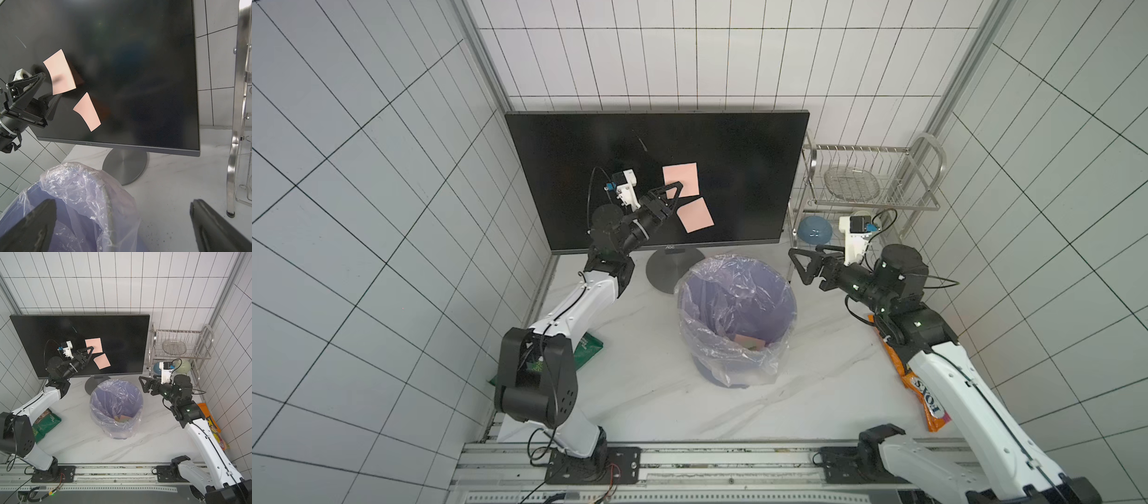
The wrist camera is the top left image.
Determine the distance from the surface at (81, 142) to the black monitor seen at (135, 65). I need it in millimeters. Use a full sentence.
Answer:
In the real scene, the surface at (81, 142) and the black monitor seen at (135, 65) are separated by 305 mm, point to point.
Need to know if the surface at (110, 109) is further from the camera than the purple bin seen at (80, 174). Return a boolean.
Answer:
True
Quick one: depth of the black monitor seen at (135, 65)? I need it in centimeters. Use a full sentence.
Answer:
Looking through the camera, the black monitor seen at (135, 65) is about 24.2 cm away.
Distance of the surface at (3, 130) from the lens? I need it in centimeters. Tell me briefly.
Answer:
The depth of the surface at (3, 130) is 28.9 cm.
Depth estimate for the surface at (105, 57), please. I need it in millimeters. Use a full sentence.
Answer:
The camera is separated from the surface at (105, 57) by 257 mm.
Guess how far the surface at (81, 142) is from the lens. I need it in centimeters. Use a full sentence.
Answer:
The range from the camera to the surface at (81, 142) is 45.7 cm.
